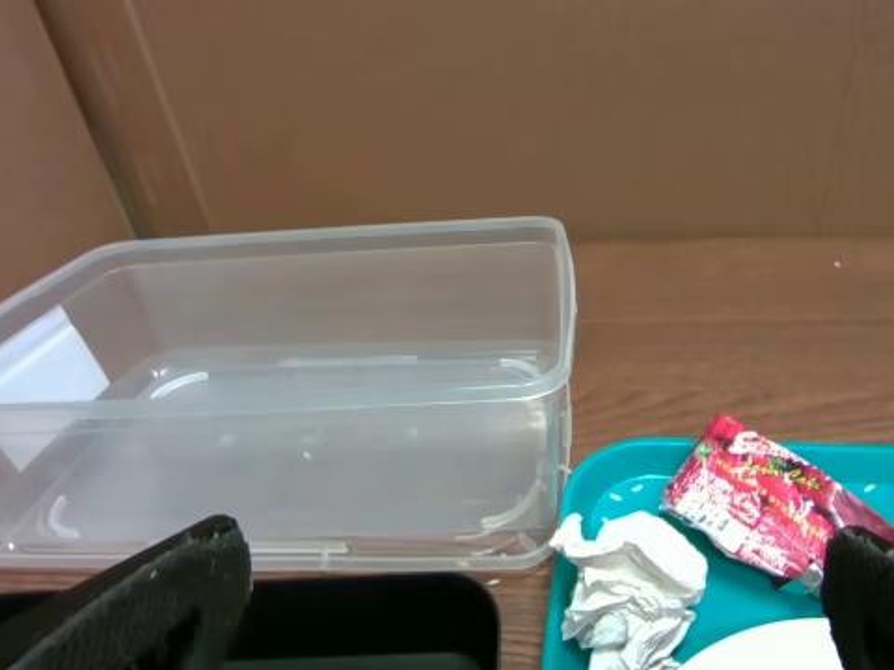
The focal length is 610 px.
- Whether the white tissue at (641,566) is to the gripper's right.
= yes
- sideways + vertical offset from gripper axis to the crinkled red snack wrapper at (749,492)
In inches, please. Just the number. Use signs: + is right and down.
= (4.0, 4.9)
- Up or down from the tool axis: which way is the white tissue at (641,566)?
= down
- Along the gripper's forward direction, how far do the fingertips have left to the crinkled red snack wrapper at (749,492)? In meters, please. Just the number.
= 0.158
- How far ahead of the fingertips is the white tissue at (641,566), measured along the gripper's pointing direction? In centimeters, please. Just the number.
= 10.9
